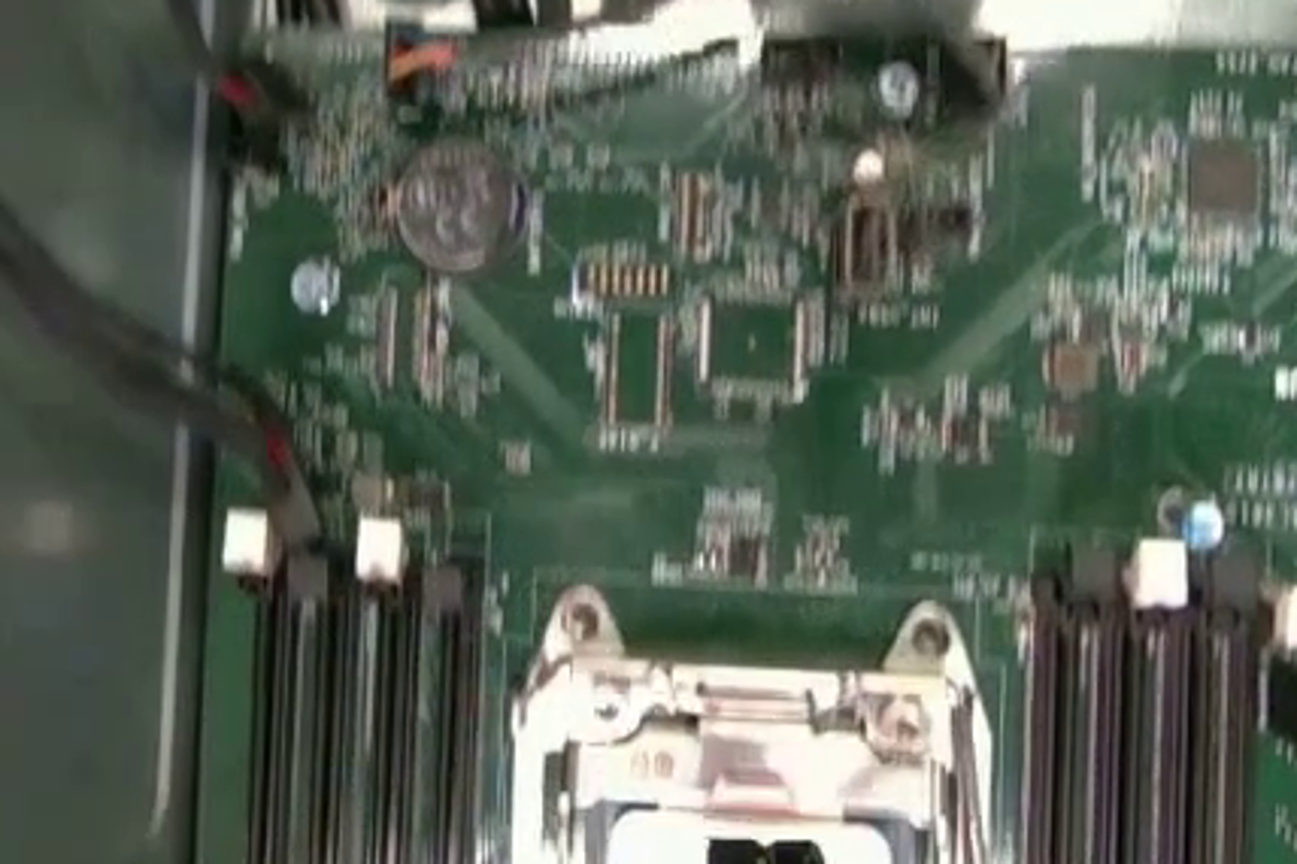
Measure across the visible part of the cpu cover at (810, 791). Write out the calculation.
Actual size ≈ 7.5 cm
Endpoints: (509, 787), (988, 794)
Apparent size = √((988 − 509)² + (794 − 787)²) = 479 px
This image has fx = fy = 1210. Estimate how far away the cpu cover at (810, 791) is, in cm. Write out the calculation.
Depth = focal length × actual size ÷ apparent size = 1210 × 7.5 ÷ 479 = 18.9 cm
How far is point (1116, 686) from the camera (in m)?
0.184
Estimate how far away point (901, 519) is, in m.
0.191
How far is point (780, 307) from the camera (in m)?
0.194
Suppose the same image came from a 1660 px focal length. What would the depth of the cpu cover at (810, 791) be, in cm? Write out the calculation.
Depth = focal length × actual size ÷ apparent size = 1660 × 7.5 ÷ 479 = 26.0 cm
